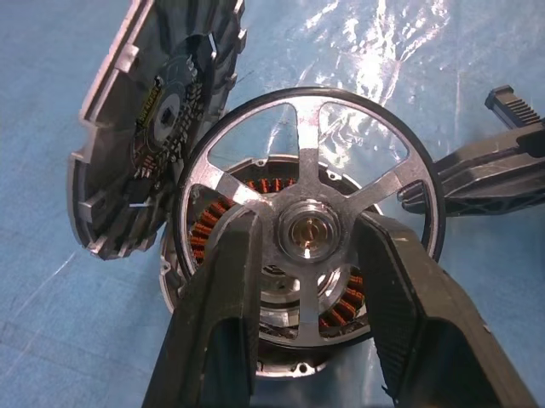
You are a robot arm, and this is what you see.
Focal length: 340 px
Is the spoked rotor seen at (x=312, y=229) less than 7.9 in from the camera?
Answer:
yes
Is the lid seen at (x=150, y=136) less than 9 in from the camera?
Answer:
yes
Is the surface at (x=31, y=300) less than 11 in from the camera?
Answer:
yes
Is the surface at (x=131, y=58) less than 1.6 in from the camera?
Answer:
no
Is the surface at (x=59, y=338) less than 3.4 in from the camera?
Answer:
no
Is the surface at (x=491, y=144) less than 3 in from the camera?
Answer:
no
